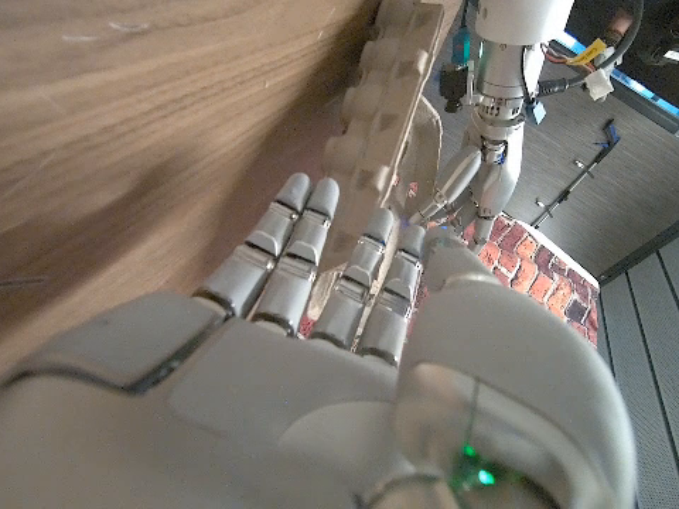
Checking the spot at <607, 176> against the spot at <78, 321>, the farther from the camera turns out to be the spot at <607, 176>.
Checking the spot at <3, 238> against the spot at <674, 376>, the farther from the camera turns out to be the spot at <674, 376>.
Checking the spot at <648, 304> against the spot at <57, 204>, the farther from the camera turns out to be the spot at <648, 304>.
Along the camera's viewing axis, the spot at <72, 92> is 111 mm out.
